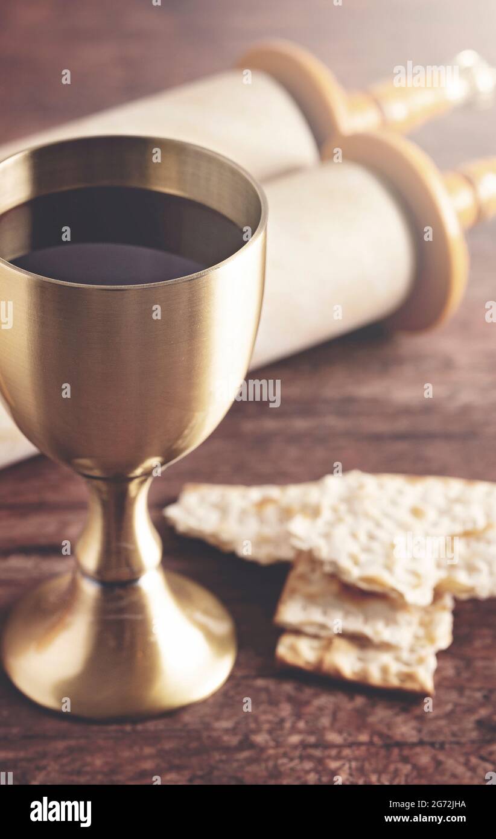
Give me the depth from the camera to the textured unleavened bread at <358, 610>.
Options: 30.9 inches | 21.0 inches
21.0 inches
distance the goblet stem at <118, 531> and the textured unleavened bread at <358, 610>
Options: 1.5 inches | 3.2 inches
3.2 inches
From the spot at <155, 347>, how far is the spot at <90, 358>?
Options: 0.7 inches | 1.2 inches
0.7 inches
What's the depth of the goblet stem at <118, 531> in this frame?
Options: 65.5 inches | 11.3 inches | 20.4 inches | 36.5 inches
20.4 inches
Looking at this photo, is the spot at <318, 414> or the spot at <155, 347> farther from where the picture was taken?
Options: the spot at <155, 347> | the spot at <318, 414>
the spot at <318, 414>
